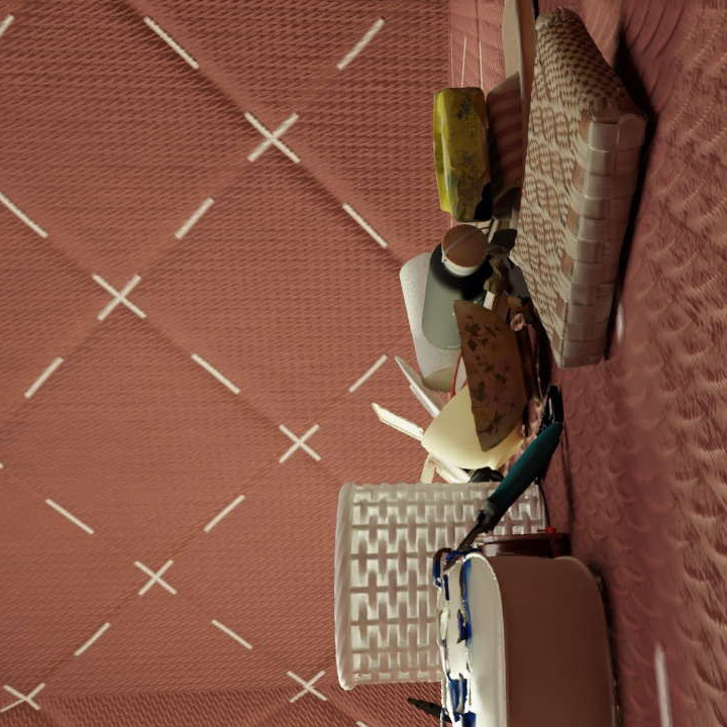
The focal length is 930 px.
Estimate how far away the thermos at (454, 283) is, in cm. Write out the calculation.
Opposite edges: (474, 226), (432, 345)
Physical size parallel to the image plane ≈ 12.5 cm
Apparent size = √((474 − 432)² + (345 − 226)²) = 126 px
Distance = focal length × physical size ÷ apparent size = 930 × 12.5 ÷ 126 = 92.3 cm
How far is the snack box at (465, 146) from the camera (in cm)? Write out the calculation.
Opposite edges: (458, 87), (464, 222)
Physical size parallel to the image plane ≈ 12.9 cm
Apparent size = √((464 − 458)² + (222 − 87)²) = 135 px
Distance = focal length × physical size ÷ apparent size = 930 × 12.9 ÷ 135 = 88.9 cm
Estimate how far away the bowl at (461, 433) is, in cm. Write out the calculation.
Opposite edges: (443, 407), (517, 454)
Physical size parallel to the image plane ≈ 9.3 cm
Apparent size = √((517 − 443)² + (454 − 407)²) = 88 px
Distance = focal length × physical size ÷ apparent size = 930 × 9.3 ÷ 88 = 98.3 cm
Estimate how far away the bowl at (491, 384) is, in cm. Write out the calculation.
Opposite edges: (461, 300), (489, 450)
Physical size parallel to the image plane ≈ 14.0 cm
Apparent size = √((489 − 461)² + (450 − 300)²) = 153 px
Distance = focal length × physical size ÷ apparent size = 930 × 14.0 ÷ 153 = 85.1 cm
